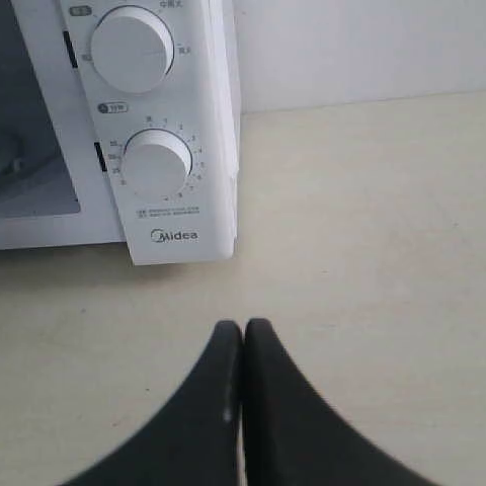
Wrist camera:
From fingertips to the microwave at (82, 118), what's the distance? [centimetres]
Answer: Approximately 26.2cm.
